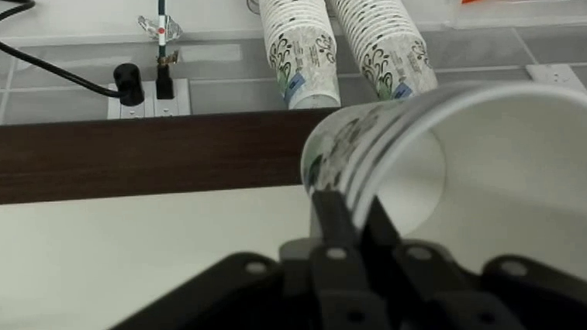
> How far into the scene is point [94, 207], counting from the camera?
It's roughly 11.6 inches from the lens.
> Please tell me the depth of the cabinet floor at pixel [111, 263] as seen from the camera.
Depth: 13.2 inches.
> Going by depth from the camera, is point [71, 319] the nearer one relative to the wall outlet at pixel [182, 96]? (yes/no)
Yes
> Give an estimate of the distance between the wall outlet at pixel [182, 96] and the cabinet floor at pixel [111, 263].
Around 20.0 inches, point to point.
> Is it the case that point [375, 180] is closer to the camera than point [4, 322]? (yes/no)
Yes
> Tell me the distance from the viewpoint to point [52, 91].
Its depth is about 31.4 inches.
